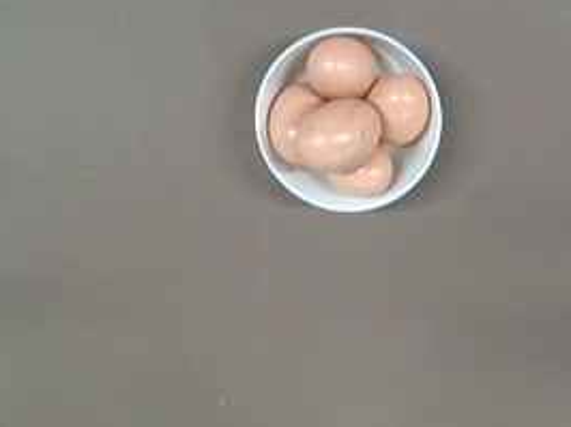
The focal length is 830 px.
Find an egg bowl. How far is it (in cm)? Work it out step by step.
Position in the image: (411, 157)
Endpoints: (254, 120), (441, 120)
Apparent size = 441 - 254 = 187 px
Actual size ~ 12.1 cm
Distance = focal length * actual size / apparent size = 830 * 12.1 / 187 = 53.7 cm
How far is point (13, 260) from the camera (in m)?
0.610
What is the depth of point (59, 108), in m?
0.577
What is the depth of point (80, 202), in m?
0.596
